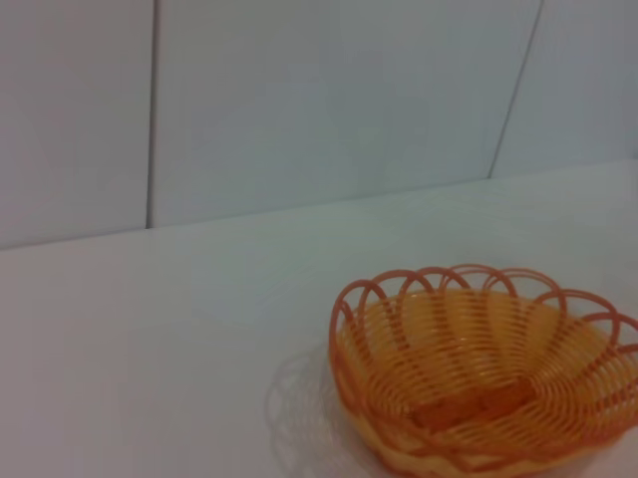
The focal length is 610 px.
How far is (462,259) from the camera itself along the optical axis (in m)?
0.49

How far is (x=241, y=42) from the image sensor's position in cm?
41.0

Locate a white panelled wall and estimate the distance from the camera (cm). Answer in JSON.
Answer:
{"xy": [319, 101], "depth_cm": 47.5}

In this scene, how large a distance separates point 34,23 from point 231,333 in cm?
20.2

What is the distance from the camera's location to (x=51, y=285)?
36.7 cm

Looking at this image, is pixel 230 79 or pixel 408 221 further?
pixel 408 221

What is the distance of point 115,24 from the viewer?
1.175 ft

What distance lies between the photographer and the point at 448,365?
34.4cm

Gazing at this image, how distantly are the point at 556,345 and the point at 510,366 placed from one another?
0.098ft

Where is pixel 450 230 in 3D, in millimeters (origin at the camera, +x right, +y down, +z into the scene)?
(122, -10, 537)

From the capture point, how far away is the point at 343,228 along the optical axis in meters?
0.51

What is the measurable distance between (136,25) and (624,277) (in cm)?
42.1

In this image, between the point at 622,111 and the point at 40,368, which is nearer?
the point at 40,368

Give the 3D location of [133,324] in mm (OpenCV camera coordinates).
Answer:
(-101, 47, 345)

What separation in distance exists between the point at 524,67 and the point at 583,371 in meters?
0.37

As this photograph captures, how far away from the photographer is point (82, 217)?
0.41 m

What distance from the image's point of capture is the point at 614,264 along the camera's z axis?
0.53m

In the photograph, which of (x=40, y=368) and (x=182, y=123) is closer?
(x=40, y=368)
